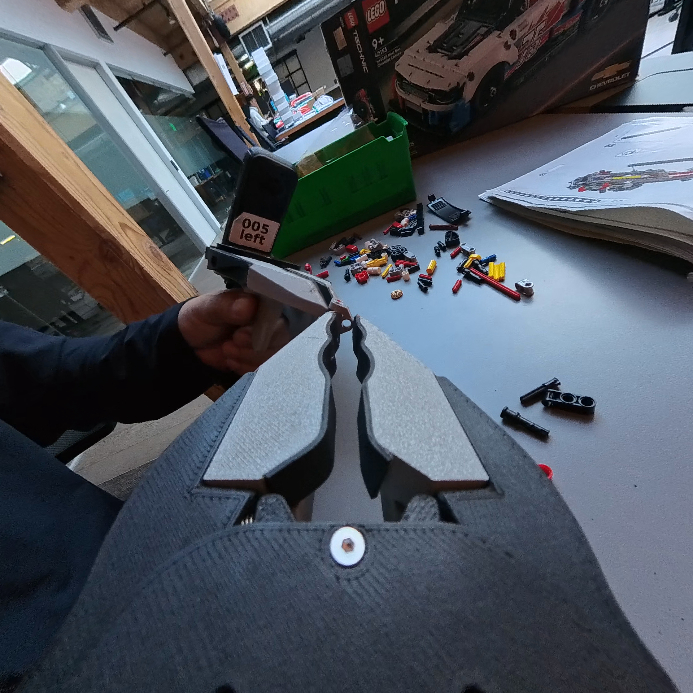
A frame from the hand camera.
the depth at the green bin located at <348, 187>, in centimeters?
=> Close to 44.7 centimeters.
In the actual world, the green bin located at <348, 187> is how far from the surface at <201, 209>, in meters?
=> Roughly 5.317 meters in a straight line.
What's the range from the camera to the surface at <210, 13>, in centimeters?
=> About 468.7 centimeters.
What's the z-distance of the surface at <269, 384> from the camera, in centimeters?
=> The depth is 9.1 centimeters.
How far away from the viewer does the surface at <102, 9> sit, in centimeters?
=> 414.9 centimeters, roughly.
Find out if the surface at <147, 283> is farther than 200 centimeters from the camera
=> nope
